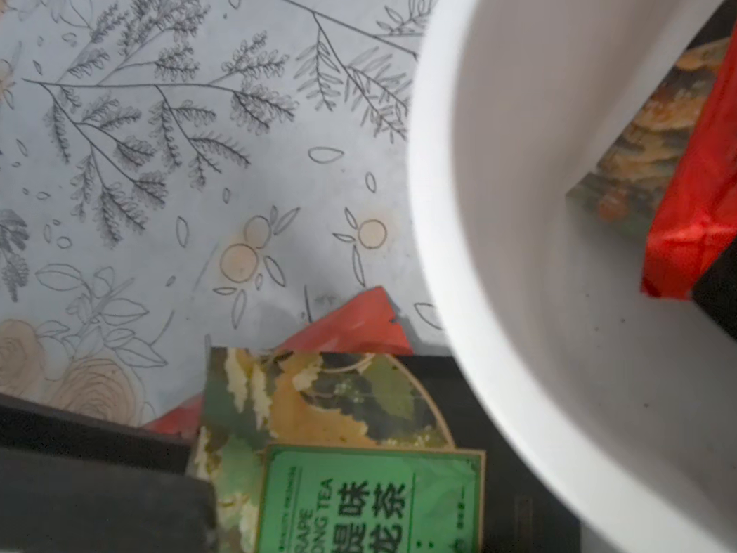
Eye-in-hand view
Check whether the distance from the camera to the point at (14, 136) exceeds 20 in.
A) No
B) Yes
A
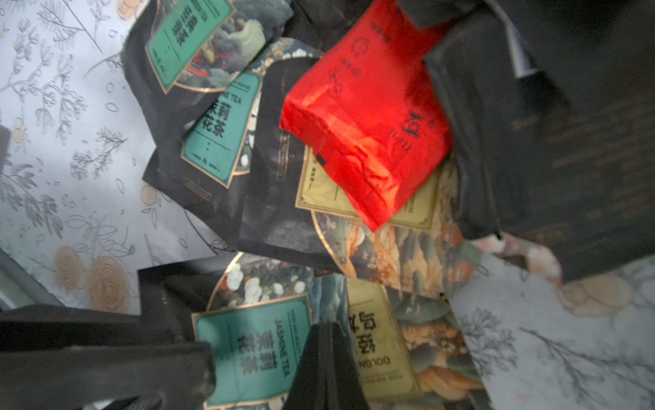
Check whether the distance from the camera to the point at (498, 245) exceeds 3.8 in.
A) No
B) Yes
A
